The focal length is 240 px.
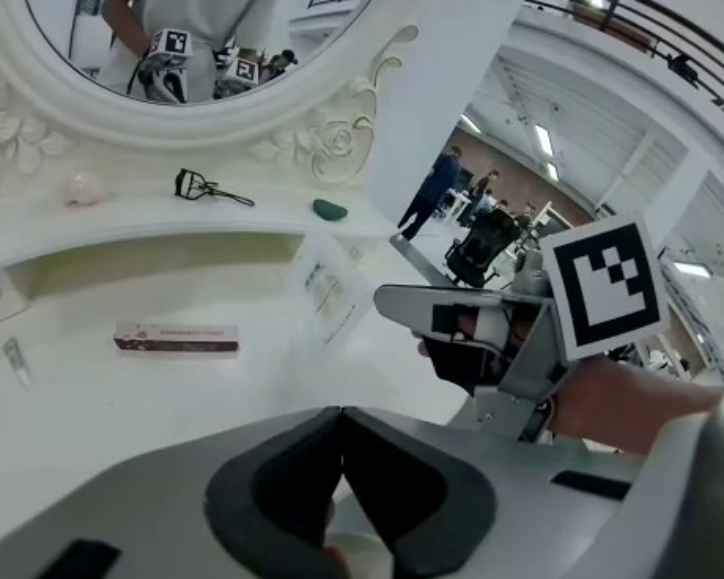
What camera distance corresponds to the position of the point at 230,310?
0.872 feet

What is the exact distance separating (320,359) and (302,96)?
352 mm

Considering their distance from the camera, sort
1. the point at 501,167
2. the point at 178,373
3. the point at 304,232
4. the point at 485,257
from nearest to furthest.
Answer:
the point at 178,373, the point at 304,232, the point at 485,257, the point at 501,167

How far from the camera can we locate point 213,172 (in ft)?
0.912

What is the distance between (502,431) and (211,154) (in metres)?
0.424

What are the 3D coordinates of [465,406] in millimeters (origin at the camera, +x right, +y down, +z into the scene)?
(160, 178, 332)

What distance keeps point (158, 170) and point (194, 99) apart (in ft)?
0.337

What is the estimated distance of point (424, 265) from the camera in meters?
2.851

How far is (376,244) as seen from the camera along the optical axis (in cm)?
45.6

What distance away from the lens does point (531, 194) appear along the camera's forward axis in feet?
13.601

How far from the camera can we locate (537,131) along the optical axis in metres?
3.346

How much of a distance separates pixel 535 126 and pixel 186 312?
533.1cm

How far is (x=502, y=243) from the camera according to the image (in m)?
2.629

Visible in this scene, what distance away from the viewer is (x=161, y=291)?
233mm

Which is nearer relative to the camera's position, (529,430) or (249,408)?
(529,430)

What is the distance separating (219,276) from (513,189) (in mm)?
5589

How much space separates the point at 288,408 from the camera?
221mm

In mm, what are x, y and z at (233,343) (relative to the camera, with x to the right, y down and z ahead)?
(-134, 58, 225)

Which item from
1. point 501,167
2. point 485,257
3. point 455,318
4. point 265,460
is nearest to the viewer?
point 265,460

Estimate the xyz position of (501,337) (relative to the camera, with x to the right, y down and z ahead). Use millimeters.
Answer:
(85, 29, 134)

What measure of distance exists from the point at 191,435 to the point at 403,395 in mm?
248

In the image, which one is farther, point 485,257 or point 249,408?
point 485,257
